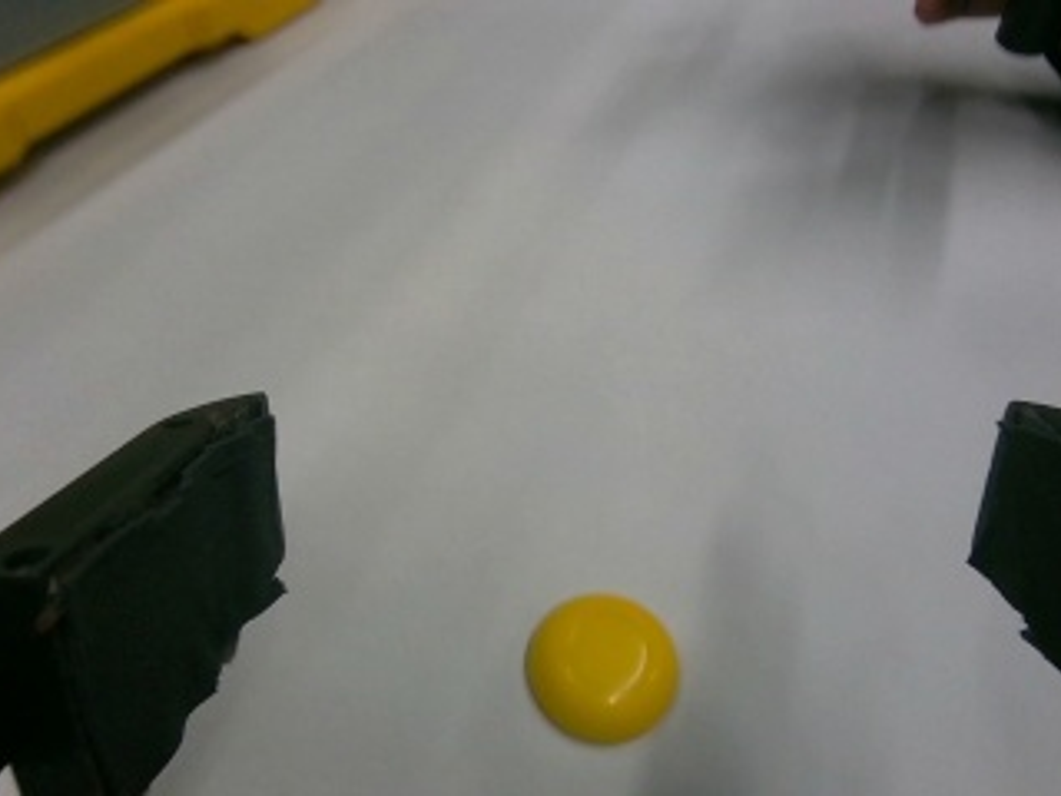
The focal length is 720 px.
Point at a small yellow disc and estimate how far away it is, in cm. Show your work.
Location: (601, 655)
Endpoints: (528, 668), (678, 668)
Apparent size = 678 − 528 = 150 px
Physical size ≈ 2.9 cm
Distance = focal length × physical size ÷ apparent size = 720 × 2.9 ÷ 150 = 13.9 cm
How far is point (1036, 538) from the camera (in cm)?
8.2
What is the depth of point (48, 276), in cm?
20.1
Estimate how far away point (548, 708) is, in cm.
13.5
